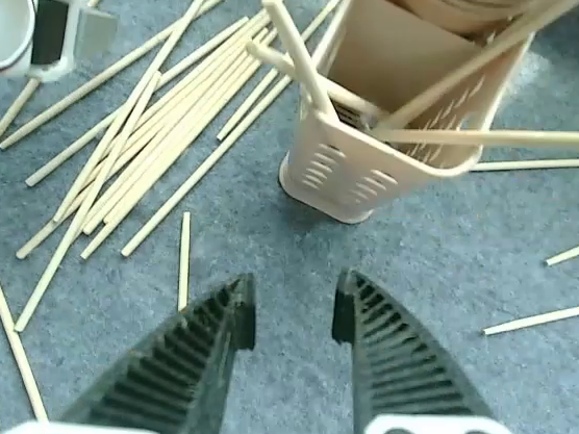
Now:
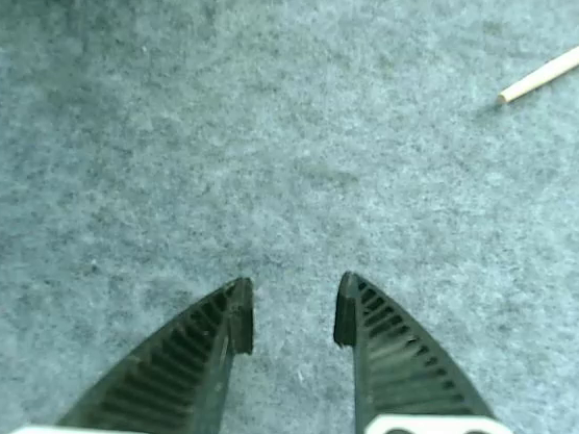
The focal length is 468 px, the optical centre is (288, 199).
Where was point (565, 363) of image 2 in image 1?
out of view
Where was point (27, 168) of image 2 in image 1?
[267, 302]
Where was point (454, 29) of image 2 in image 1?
[472, 289]
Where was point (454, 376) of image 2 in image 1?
on the gripper
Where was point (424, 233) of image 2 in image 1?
hidden
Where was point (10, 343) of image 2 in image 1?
[242, 375]
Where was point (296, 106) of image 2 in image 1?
hidden
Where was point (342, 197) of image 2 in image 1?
hidden
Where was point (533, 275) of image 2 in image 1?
hidden
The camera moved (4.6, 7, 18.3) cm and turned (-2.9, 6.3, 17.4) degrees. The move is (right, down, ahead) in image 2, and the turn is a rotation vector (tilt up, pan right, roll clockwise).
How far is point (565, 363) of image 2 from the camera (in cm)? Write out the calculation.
Same point in image 1: out of view, so can't triangulate
Depth by eye ~ 15.1 cm
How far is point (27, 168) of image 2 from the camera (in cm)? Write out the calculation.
Same point in image 1: (267, 302)
Lens distortion: small
With the camera's turn undone = (267, 302) rotated by (2.9, -6.3, -17.4) degrees = (245, 288)
Shift in x = 245 - 27 = 218 px
Pixels from centre = 245 - 288 = -43 px
Depth = (focal length * move right - pixels from centre * move ahead) / shift = (468 * 4.6 - (-43) * 18.3) / 218 = (2152.8 - (-786.9)) / 218 = 2939.7 / 218 = 13.5 cm
